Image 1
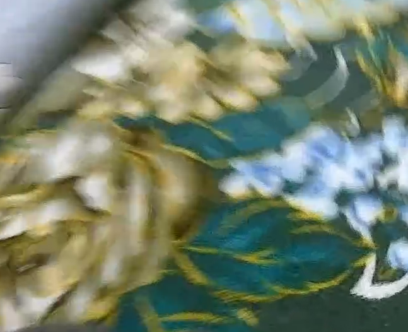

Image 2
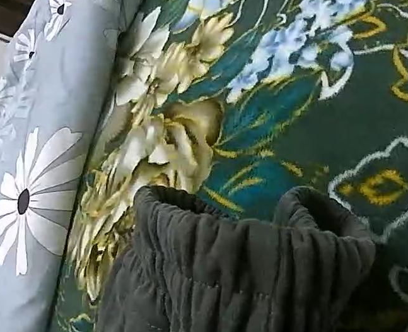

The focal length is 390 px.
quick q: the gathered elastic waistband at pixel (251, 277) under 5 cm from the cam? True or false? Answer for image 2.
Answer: false
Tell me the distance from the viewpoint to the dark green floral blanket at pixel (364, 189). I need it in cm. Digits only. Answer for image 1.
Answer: 18.0
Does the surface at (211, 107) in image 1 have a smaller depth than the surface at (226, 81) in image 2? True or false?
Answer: true
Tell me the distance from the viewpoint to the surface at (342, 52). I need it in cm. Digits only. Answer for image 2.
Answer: 22.4
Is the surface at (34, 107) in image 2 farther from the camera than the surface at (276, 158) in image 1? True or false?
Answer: true
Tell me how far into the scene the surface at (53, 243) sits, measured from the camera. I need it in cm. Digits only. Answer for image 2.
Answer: 41.8
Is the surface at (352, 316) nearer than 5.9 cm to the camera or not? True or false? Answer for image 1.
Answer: false
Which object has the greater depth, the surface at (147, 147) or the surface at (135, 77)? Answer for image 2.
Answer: surface at (135, 77)
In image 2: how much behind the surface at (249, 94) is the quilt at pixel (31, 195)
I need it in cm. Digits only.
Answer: 15.7
